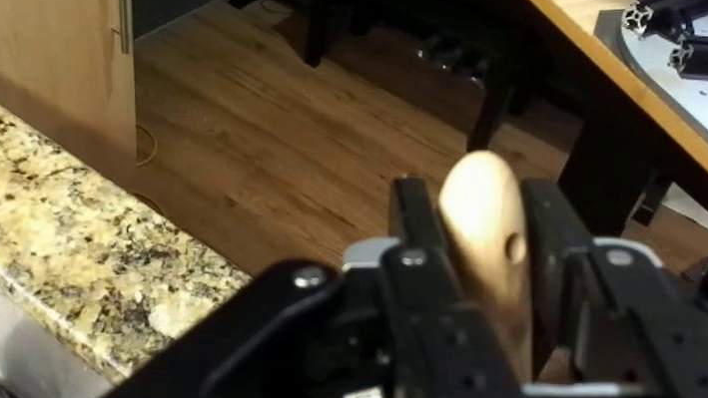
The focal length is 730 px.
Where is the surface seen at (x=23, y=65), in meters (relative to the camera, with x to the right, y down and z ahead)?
(-0.499, -0.202, 1.091)

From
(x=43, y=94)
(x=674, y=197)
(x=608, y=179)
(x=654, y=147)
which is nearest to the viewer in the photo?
(x=654, y=147)

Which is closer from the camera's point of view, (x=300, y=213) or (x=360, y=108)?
(x=300, y=213)

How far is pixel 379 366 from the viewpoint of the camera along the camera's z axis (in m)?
0.131

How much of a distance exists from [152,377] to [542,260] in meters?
0.084

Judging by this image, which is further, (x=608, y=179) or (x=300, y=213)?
(x=300, y=213)

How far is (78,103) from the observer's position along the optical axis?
4.064ft

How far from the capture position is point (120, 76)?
4.210ft

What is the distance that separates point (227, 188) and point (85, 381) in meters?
1.240

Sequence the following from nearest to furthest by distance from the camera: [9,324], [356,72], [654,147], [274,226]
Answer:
[9,324]
[654,147]
[274,226]
[356,72]

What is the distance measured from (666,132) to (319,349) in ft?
1.827

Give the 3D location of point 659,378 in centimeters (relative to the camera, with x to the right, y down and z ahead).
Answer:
(3.9, 2.3, 9.6)

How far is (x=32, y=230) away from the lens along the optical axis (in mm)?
420

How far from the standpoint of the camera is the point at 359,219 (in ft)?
5.338

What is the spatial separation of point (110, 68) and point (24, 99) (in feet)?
0.547

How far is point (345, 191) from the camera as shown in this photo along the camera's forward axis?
66.17 inches

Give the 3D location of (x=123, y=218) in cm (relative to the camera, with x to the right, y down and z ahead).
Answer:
(-13.8, 1.2, 43.8)

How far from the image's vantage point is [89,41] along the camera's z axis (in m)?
1.175

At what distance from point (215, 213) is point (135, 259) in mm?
1171

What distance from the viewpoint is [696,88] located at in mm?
609

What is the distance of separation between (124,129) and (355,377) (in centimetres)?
133.6

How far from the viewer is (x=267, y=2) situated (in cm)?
214.5

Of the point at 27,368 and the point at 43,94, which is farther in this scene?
the point at 43,94
